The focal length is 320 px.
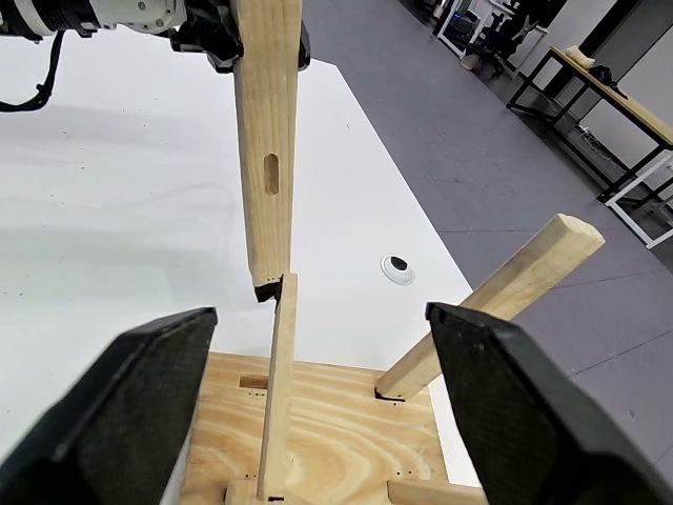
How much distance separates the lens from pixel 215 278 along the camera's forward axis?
0.357 m

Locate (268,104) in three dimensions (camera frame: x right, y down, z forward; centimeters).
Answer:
(-3.6, -10.4, 18.8)

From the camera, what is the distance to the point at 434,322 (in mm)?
99

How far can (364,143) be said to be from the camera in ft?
2.164

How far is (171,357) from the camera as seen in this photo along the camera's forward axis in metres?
0.073

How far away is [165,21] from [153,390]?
311mm

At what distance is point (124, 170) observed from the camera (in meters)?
0.400

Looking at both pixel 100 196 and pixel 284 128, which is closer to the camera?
pixel 284 128

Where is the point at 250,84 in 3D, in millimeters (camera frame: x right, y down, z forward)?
(-44, -110, 178)

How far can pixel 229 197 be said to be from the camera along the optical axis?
1.445 feet

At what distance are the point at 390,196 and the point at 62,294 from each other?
1.608ft

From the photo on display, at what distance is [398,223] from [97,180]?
0.424 m

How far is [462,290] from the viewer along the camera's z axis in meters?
0.499

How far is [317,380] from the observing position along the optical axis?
0.307 m

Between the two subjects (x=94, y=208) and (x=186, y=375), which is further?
(x=94, y=208)

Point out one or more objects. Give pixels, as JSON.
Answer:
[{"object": "slanted leg", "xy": [505, 300]}]

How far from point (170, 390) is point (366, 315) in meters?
0.348

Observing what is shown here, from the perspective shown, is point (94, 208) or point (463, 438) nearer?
point (463, 438)
